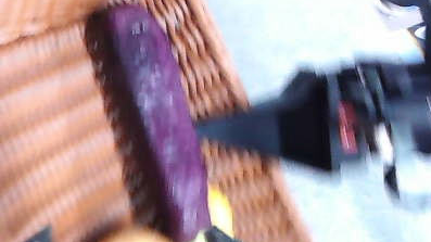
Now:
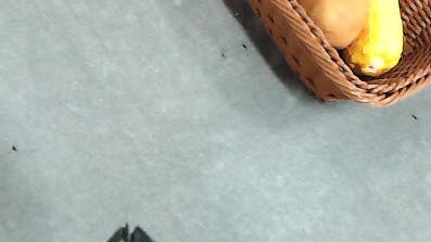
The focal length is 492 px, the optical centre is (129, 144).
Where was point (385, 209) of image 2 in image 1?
out of view
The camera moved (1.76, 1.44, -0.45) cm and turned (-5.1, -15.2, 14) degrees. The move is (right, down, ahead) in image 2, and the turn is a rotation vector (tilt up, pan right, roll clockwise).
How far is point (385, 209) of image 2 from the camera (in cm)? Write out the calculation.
Same point in image 1: out of view, so can't triangulate
Estimated depth ≈ 38.3 cm
